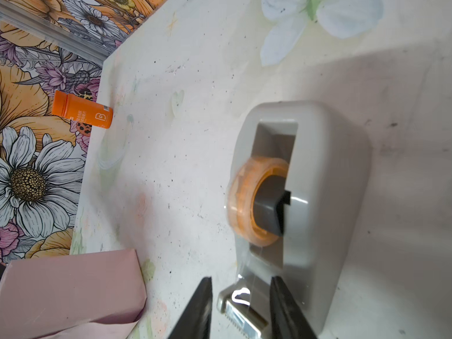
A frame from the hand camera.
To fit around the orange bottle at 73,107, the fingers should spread 5 centimetres.
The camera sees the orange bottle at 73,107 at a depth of 44 centimetres.
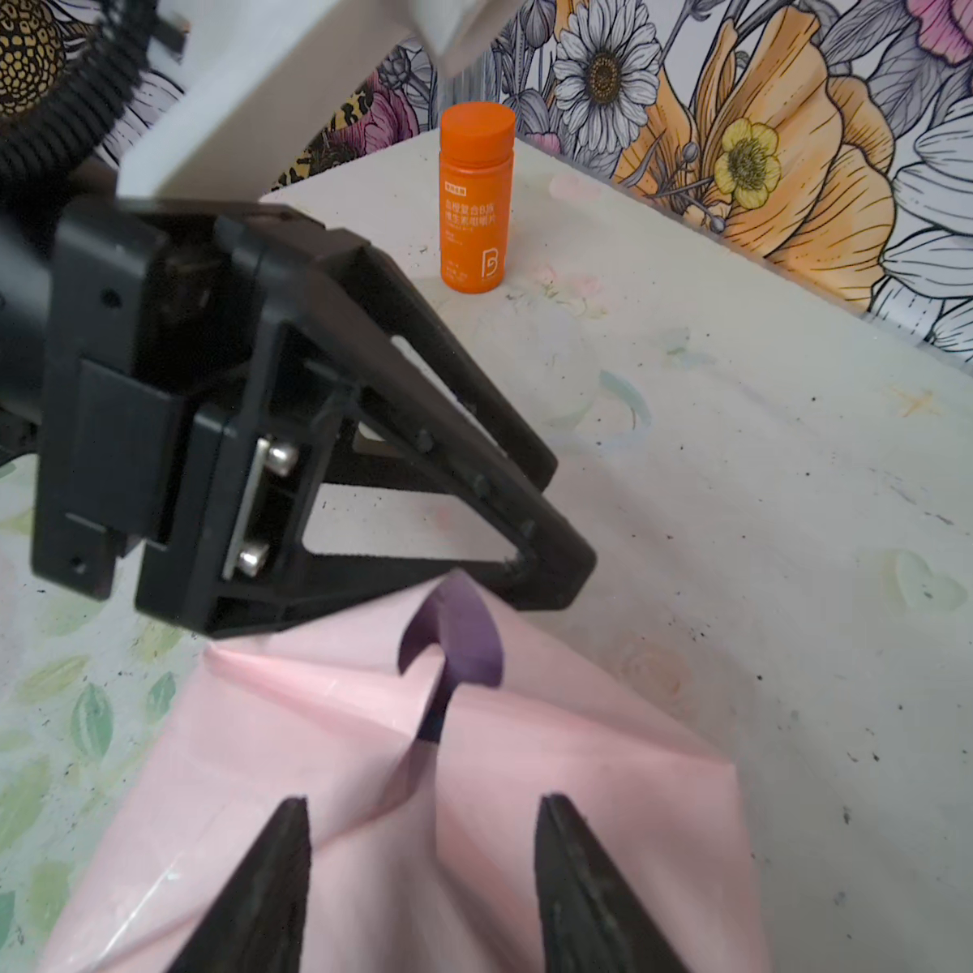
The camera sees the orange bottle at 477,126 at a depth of 36 centimetres.
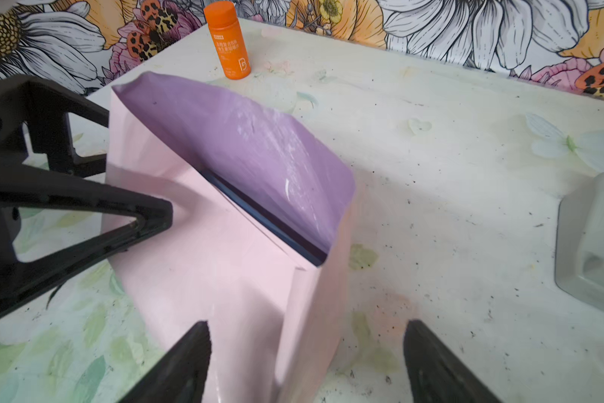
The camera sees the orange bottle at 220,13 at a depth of 41 centimetres.
